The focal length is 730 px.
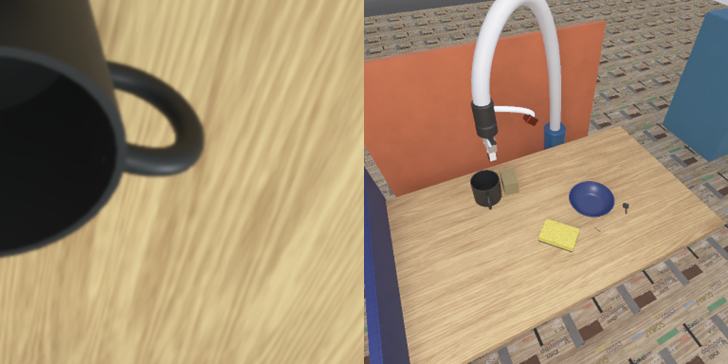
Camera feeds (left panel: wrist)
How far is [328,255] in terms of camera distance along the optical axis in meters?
0.410

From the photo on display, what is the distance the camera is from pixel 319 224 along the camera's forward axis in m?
0.390

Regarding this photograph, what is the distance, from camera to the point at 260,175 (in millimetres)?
354

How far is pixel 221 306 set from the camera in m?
0.425

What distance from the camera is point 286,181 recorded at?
1.186ft

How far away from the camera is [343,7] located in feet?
0.969

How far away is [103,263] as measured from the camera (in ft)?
1.239
